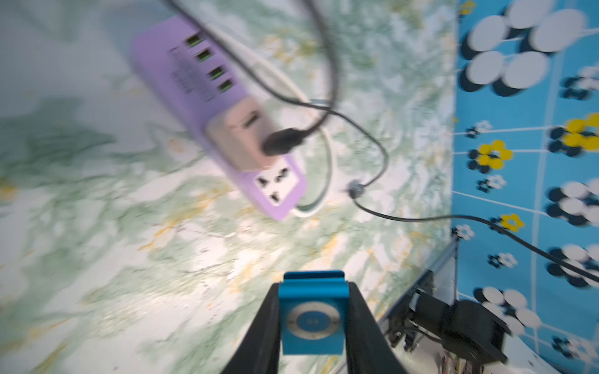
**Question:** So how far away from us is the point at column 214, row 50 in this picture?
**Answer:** 16.7 centimetres

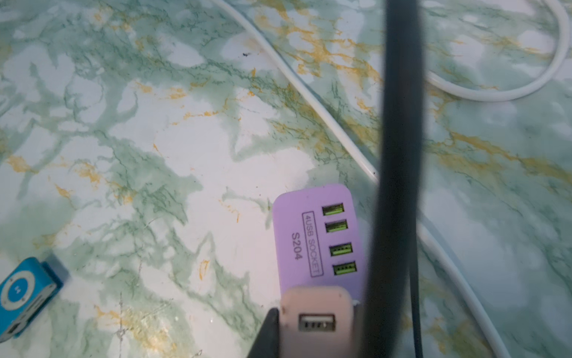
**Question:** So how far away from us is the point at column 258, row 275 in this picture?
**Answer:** 16.9 centimetres

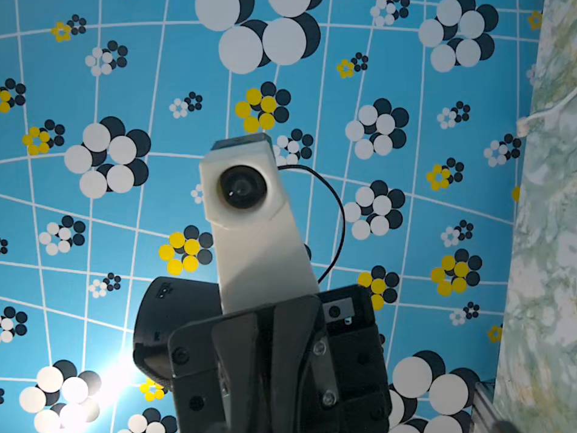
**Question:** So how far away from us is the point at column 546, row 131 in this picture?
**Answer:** 55.8 centimetres

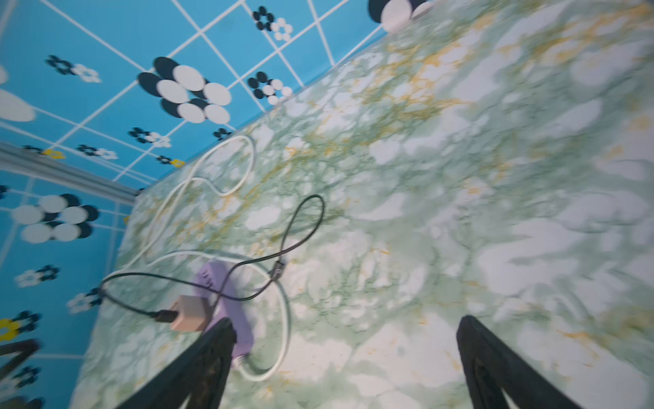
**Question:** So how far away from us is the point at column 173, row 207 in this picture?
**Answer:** 56.6 centimetres

